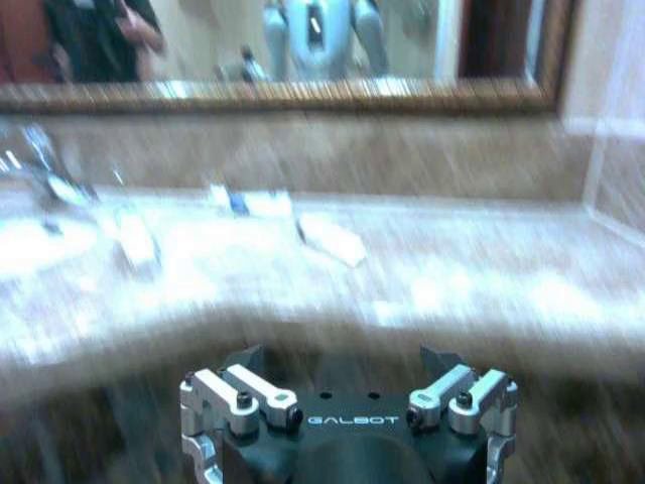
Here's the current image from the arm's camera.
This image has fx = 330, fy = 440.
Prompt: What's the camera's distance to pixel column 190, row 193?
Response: About 74.7cm from the camera.

